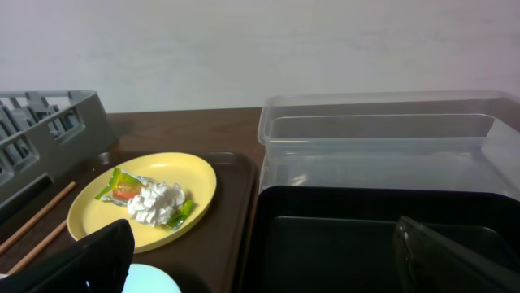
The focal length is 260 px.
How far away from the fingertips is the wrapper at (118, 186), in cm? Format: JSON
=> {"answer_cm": 32.7}
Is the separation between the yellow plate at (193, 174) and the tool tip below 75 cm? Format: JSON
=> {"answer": true}
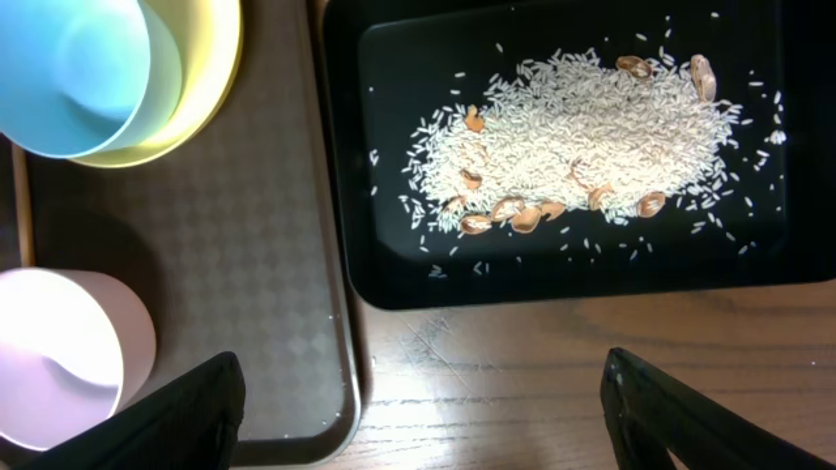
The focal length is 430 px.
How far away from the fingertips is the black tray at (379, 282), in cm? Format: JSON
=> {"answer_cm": 18.2}
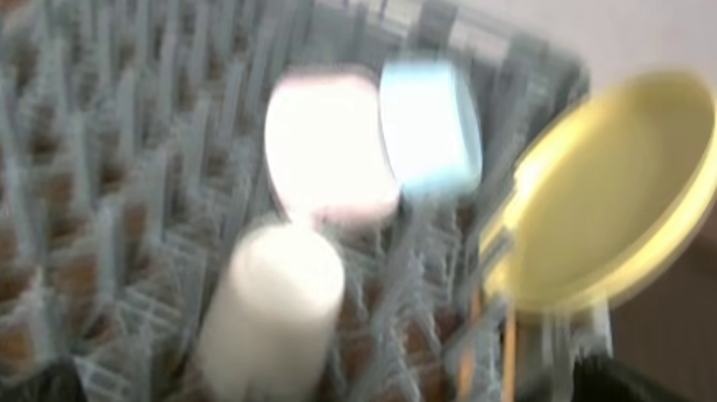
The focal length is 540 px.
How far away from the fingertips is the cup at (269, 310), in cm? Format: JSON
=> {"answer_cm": 14.5}
